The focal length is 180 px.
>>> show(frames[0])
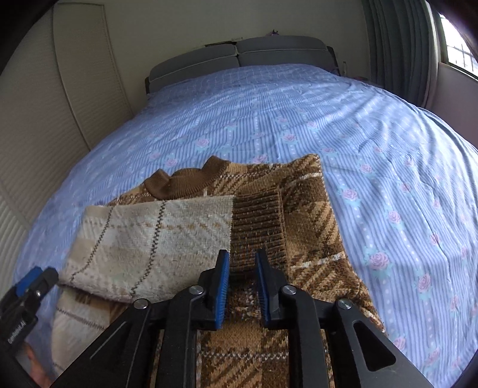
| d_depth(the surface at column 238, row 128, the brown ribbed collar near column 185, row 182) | 4.2 inches |
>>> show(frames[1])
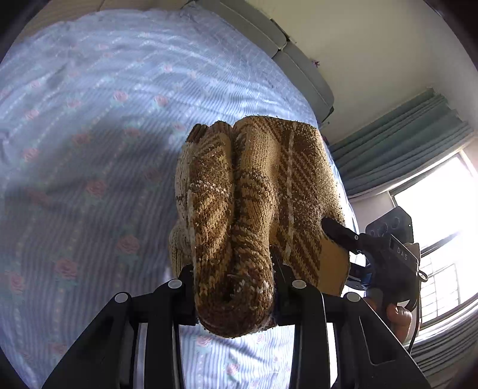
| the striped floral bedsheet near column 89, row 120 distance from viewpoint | 6.2 inches |
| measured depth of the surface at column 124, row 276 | 5.4 inches |
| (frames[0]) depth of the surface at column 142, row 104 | 69.1 inches |
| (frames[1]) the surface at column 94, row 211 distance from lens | 5.5 inches |
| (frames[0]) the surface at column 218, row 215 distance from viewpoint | 6.8 inches |
